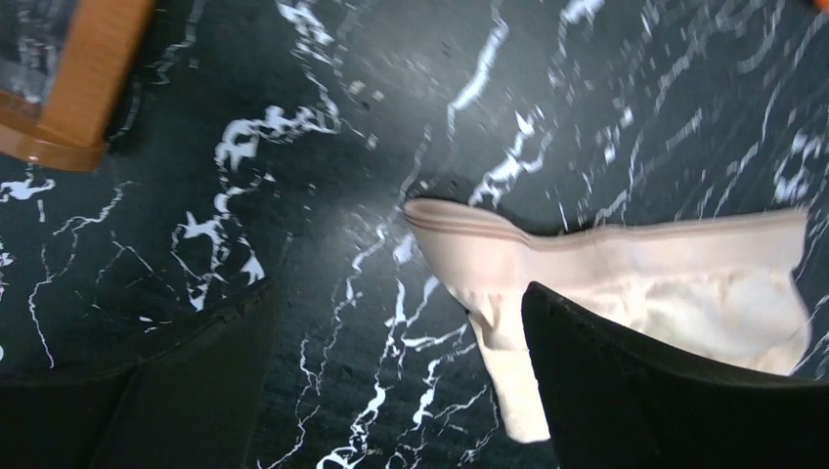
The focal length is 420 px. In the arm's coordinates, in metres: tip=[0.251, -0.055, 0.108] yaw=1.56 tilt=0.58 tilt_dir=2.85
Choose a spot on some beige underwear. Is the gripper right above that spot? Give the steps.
Beige underwear: pixel (689, 280)
Where the gripper would land: (372, 217)
Offset right in the picture ≈ 0.195 m
Offset up in the picture ≈ -0.043 m
Picture right, in the arm's axes = (cos(yaw), sin(yaw)) = (cos(1.56), sin(1.56)) = (0.011, 1.000)
Picture up, in the arm's axes = (-sin(yaw), cos(yaw)) = (-1.000, 0.011)
Move = offset right × picture right + offset up × picture up = 0.195 × (0.011, 1.000) + (-0.043) × (-1.000, 0.011) = (0.045, 0.195) m
Target = tip + move = (0.251, -0.055) + (0.045, 0.195) = (0.296, 0.140) m
Length of the move = √(0.045² + 0.195²) = 0.200 m
Lined up (within 0.02 m)? 0.200 ≥ 0.02, so no
